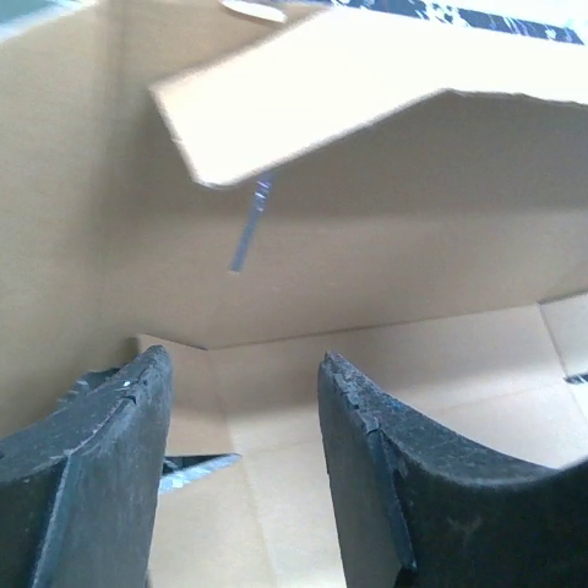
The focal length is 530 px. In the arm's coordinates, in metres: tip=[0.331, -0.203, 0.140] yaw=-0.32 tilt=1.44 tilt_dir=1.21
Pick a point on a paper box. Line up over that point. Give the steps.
Paper box: at (507, 180)
Where the gripper would land: (153, 468)
Offset right in the picture ~ 0.126 m
Offset up in the picture ~ 0.111 m
Picture right, in the arm's axes = (cos(yaw), sin(yaw)) = (cos(-0.32), sin(-0.32)) = (0.949, -0.315)
Picture up, in the arm's axes = (-sin(yaw), cos(yaw)) = (0.315, 0.949)
Move = offset right * picture right + offset up * picture up = 0.126 * (0.949, -0.315) + 0.111 * (0.315, 0.949) = (0.155, 0.066) m
Goal = tip + move = (0.331, -0.203) + (0.155, 0.066) = (0.486, -0.137) m
Length of the move = sqrt(0.155**2 + 0.066**2) = 0.168 m
Lined up before moving (within 0.02 m)? 0.168 >= 0.02, so no
